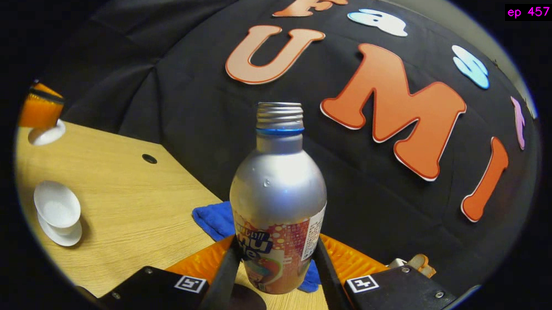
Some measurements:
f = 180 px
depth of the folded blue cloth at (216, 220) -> 14.3 inches.
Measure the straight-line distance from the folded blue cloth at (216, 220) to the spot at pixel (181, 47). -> 31.9 inches.
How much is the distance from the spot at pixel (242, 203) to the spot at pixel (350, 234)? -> 16.5 inches.
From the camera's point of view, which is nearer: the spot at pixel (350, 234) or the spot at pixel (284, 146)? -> The spot at pixel (284, 146).
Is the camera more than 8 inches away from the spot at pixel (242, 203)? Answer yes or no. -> No.
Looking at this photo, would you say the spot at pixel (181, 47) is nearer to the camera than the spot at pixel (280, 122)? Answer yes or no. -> No.
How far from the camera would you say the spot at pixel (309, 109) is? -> 16.6 inches.
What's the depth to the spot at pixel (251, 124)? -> 19.2 inches.
